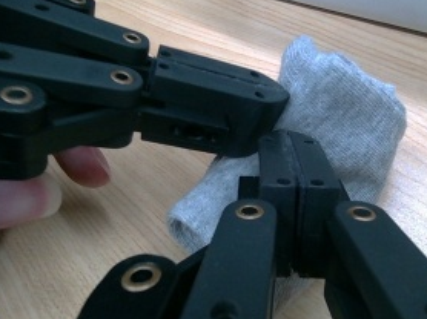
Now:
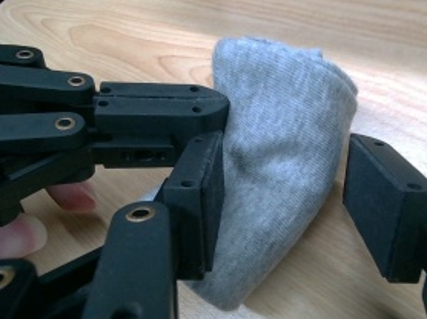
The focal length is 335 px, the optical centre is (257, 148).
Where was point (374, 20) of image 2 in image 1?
[400, 56]
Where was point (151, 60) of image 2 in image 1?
hidden
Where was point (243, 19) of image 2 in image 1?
[270, 30]
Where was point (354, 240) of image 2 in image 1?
hidden
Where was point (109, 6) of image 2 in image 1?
out of view
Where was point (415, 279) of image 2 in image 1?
on the gripper
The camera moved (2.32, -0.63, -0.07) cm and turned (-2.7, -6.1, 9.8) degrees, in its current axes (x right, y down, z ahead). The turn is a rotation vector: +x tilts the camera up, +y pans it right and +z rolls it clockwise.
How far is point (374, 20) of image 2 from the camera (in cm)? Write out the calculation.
Same point in image 1: (400, 56)
Lens distortion: small
Without the rotation = (400, 56) rotated by (2.7, 6.1, -9.8) degrees = (426, 6)
Disparity in x = 426 - 374 = 52 px
Pixels from centre = 426 - 257 = 169 px
Depth = (focal length * move right - pixels from centre * move ahead) / disparity = (335 * 2.32 - 169 * (-0.07)) / 52 = (777.2 - (-11.83)) / 52 = 789.03 / 52 = 15.2 cm
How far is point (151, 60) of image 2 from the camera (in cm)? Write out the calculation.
Same point in image 1: hidden, so can't triangulate
Depth by eye: about 20.2 cm
